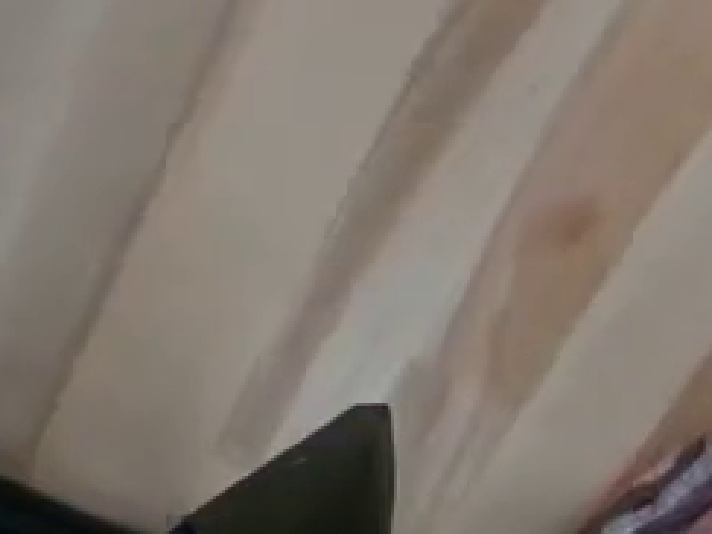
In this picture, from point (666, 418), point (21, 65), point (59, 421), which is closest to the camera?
point (21, 65)

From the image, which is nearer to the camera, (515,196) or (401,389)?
(515,196)

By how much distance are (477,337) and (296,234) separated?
68 millimetres

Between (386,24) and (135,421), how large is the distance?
0.164 meters

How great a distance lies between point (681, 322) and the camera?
305mm

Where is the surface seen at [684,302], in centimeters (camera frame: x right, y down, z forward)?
(10.9, 1.2, 30.2)

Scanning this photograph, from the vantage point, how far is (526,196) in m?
0.295

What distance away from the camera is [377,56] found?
0.285 metres

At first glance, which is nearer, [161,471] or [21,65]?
[21,65]

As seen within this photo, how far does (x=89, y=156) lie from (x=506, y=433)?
0.165 meters

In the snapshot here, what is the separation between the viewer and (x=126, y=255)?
0.320 meters

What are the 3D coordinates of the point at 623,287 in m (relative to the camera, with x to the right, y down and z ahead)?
(0.088, 0.007, 0.303)

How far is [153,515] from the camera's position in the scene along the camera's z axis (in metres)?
0.360

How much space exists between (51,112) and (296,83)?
7.6 centimetres

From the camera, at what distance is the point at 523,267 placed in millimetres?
305

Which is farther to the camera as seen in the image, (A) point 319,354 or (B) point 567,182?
(A) point 319,354

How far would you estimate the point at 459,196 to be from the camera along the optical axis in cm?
29.8

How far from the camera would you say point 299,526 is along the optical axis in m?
0.076

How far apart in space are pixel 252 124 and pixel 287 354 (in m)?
0.079

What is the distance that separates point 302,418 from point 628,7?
6.90 inches

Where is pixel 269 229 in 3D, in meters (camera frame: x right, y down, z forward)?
(-0.026, -0.012, 0.310)

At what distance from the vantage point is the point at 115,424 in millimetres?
346

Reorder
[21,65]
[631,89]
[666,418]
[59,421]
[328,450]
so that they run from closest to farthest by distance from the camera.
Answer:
[328,450] → [631,89] → [21,65] → [666,418] → [59,421]
